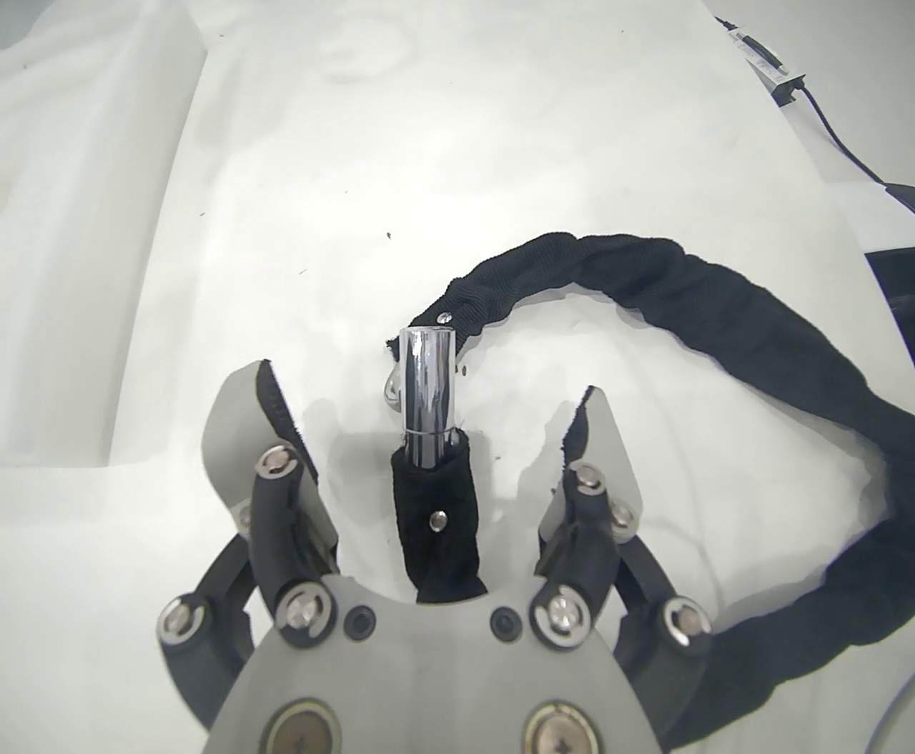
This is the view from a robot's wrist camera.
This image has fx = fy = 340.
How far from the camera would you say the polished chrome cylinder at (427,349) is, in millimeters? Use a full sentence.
The polished chrome cylinder at (427,349) lies at roughly 110mm from the camera.
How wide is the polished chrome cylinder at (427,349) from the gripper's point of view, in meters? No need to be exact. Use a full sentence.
To grasp the polished chrome cylinder at (427,349), the gripper must open about 0.02m.
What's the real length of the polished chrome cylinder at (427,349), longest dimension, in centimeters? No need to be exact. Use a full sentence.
Lengthwise, the polished chrome cylinder at (427,349) comes in at around 5cm.
